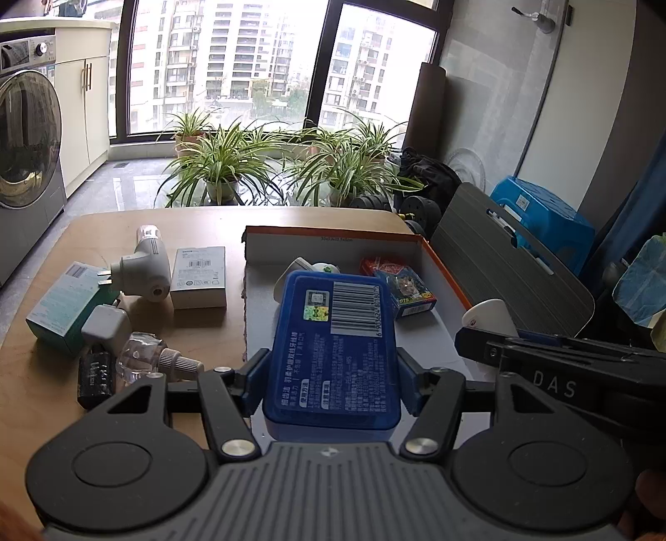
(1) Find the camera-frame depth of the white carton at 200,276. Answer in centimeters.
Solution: 29.3 centimeters
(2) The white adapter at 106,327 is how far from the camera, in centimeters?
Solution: 21.7 centimeters
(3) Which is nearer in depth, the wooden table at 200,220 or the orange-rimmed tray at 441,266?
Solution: the orange-rimmed tray
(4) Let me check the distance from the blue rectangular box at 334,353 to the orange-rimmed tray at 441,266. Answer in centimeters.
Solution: 26.4 centimeters
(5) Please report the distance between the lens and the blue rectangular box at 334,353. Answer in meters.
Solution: 0.131 meters
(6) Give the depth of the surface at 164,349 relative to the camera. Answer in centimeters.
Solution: 22.3 centimeters
